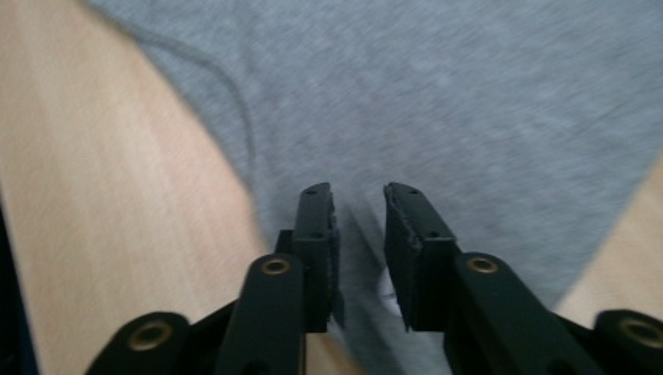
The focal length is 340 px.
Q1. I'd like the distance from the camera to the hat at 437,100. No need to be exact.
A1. Looks like 6 inches.

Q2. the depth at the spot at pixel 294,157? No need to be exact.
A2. The spot at pixel 294,157 sits about 6 inches away.

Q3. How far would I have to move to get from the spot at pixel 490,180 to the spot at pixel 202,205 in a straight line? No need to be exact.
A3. ~5 inches

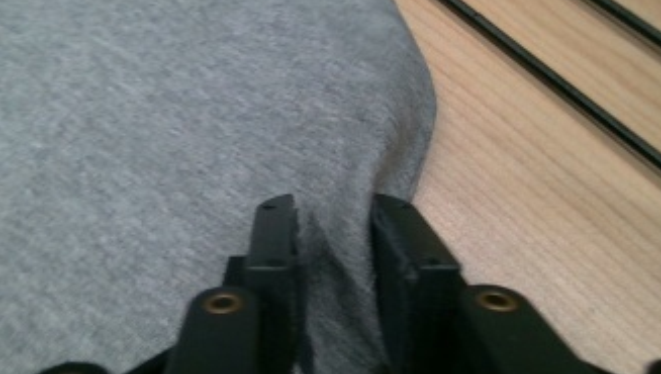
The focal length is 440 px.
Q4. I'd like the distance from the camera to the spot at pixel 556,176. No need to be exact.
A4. Looks like 5 inches.

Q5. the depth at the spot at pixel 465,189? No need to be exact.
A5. The spot at pixel 465,189 sits about 5 inches away.

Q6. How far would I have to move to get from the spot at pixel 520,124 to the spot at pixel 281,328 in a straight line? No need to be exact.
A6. ~4 inches

